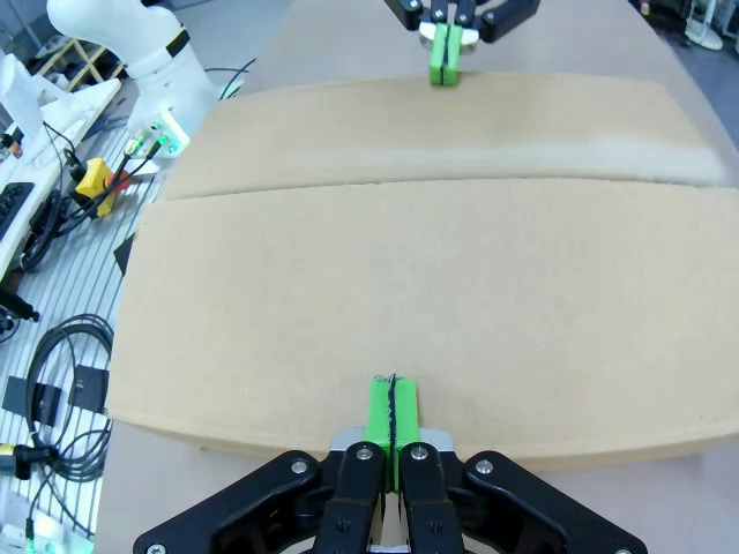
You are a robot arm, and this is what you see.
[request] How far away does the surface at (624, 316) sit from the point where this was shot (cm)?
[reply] I'd estimate 14.8 centimetres.
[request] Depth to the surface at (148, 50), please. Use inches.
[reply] About 19.4 inches from the camera.
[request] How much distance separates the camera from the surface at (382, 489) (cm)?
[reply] The camera is 9.3 centimetres from the surface at (382, 489).
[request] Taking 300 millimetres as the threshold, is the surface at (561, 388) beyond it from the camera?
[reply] No.
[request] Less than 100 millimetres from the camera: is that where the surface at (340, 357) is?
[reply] No.
